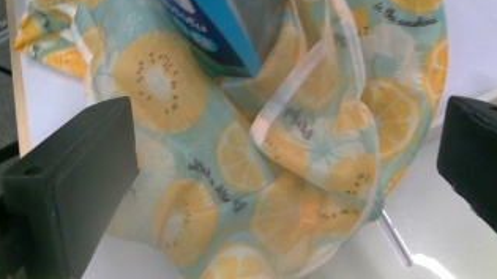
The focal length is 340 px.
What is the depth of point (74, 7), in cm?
25.2
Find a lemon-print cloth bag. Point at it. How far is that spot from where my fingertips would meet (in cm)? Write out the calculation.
Where the fingertips would meet: pixel (281, 115), depth ≈ 11.2 cm
Lemon-print cloth bag: pixel (276, 150), depth ≈ 15.6 cm
Forward = object depth - fingertip depth = 15.6 - 11.2 = 4.4 cm
Right of the fingertips ≈ 0.1 cm
Down from the fingertips ≈ 1.9 cm
Straight-line distance = √(forward² + right² + down²) = √(4.4² + 0.1² + 1.9²) = 4.8 cm
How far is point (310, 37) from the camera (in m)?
0.170
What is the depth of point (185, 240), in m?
0.154
